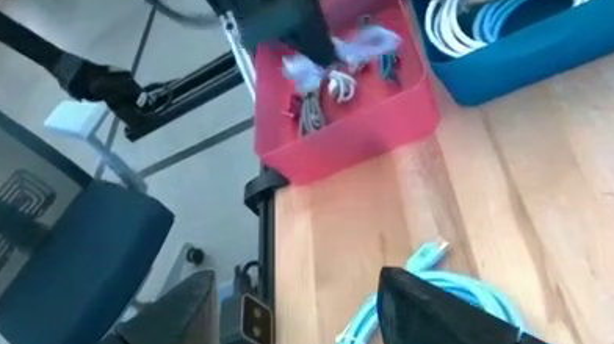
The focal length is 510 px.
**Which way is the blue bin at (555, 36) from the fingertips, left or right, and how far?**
Right 0.244 m.

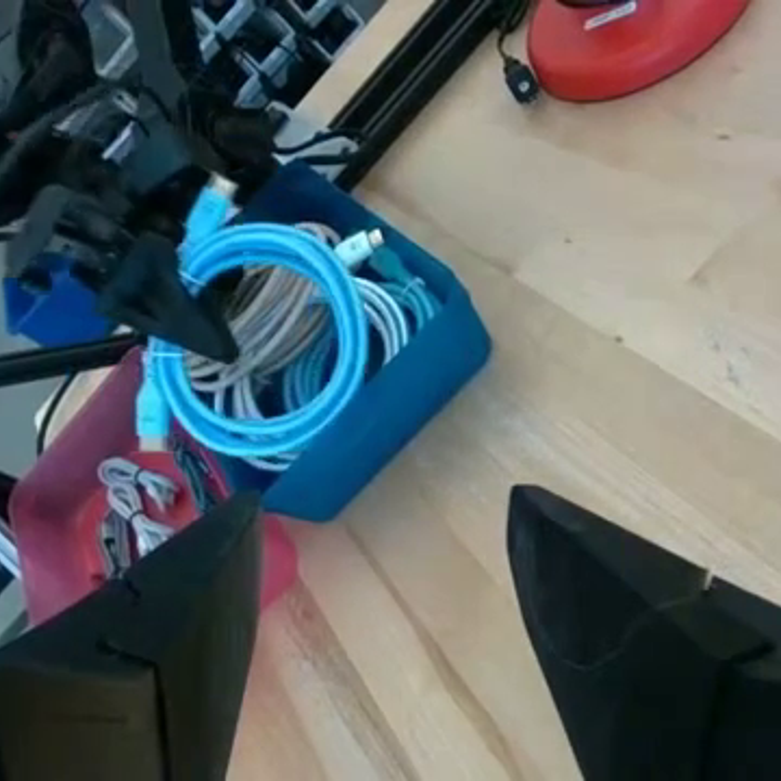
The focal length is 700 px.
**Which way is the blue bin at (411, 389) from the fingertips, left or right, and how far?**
Right 0.046 m.

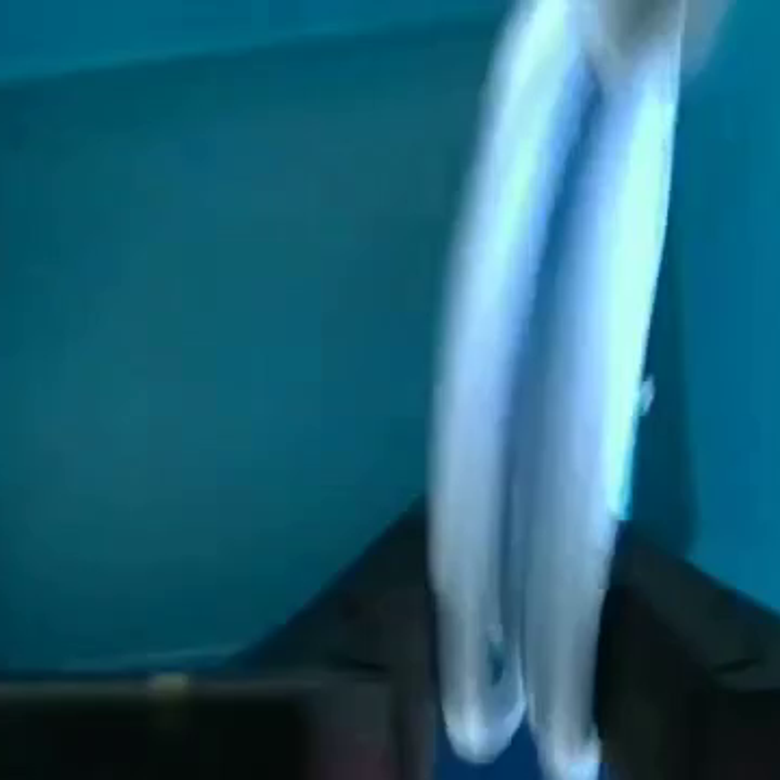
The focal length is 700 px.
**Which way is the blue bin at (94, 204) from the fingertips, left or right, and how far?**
Left 0.108 m.

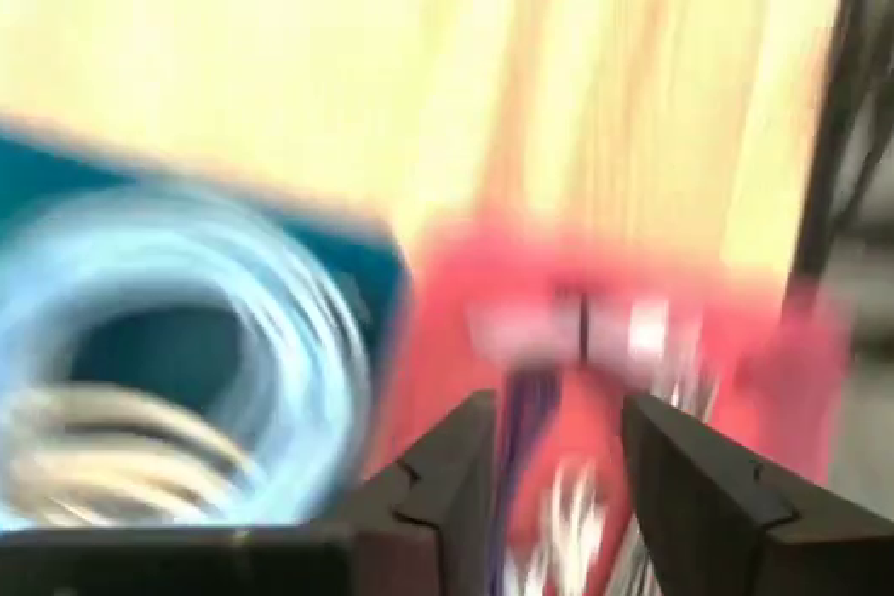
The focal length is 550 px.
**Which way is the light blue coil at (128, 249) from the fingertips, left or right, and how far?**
Left 0.178 m.

